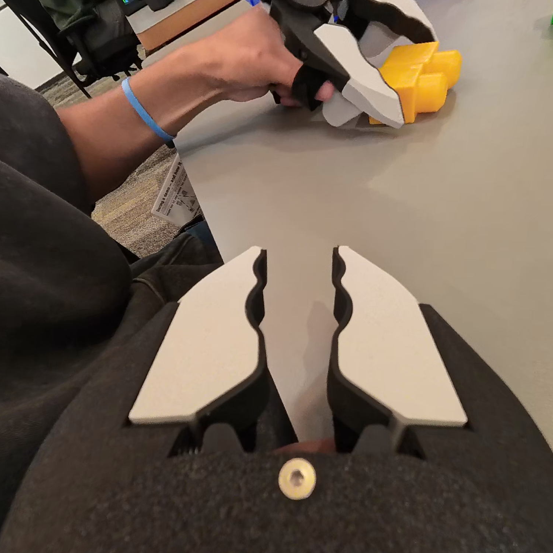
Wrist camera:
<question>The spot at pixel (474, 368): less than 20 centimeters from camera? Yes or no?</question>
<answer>yes</answer>
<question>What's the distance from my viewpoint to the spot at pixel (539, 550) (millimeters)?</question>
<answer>39 millimeters, roughly.</answer>
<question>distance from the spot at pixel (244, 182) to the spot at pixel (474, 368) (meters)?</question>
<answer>approx 0.255 meters</answer>
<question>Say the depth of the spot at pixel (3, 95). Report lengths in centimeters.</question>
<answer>Around 28.4 centimeters.</answer>
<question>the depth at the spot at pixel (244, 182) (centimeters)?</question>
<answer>The spot at pixel (244, 182) sits about 28.5 centimeters away.</answer>
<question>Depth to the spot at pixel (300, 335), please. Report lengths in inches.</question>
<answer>7.2 inches, roughly.</answer>
